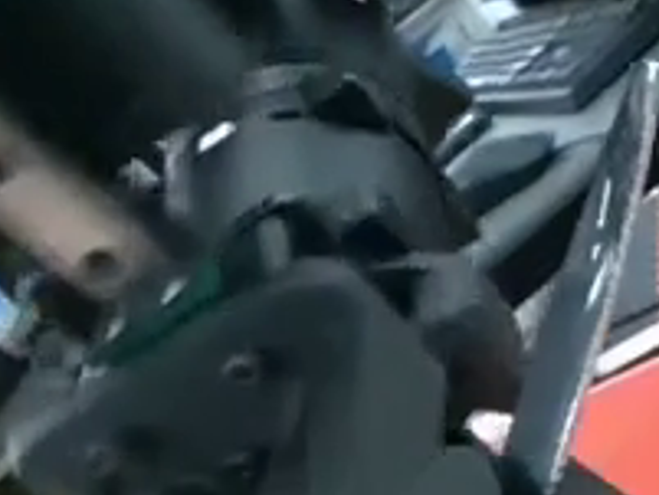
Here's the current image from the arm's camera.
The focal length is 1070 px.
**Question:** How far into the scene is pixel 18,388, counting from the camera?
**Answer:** 15.0 cm

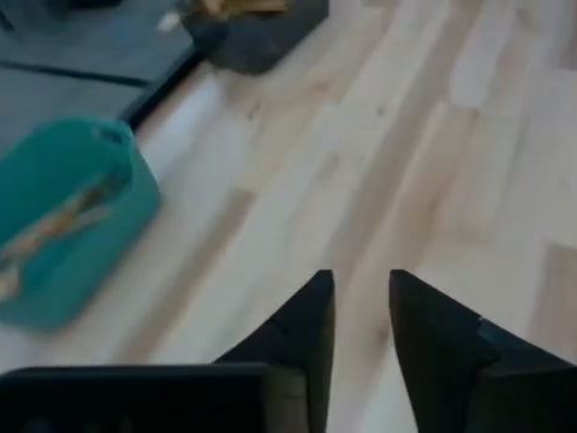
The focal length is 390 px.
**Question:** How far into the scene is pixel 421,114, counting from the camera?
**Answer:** 41.1 cm

